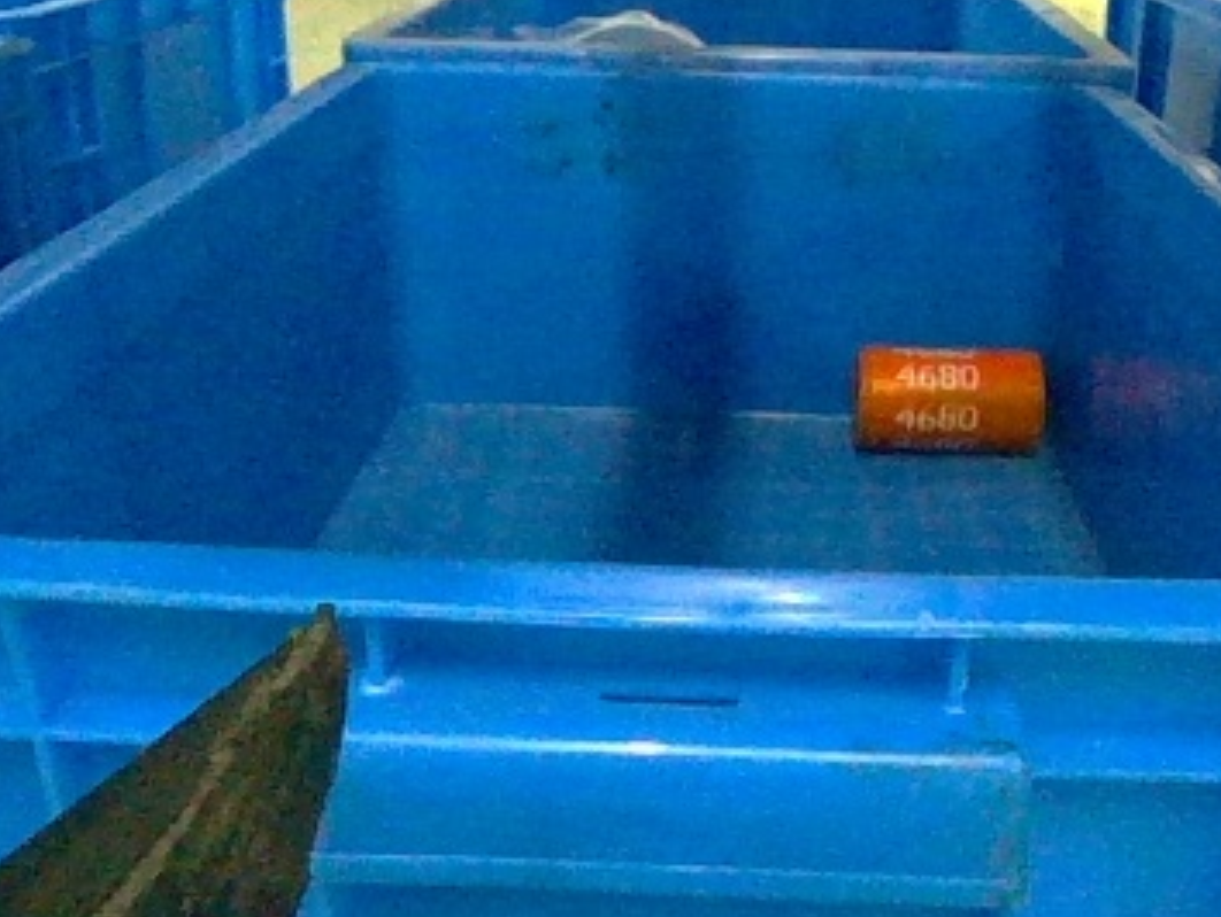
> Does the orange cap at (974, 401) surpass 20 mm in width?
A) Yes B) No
A)
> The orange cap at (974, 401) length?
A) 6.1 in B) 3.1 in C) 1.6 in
B)
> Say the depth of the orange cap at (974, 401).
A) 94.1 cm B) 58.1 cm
B)
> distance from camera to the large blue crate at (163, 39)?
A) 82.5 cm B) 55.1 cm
A)
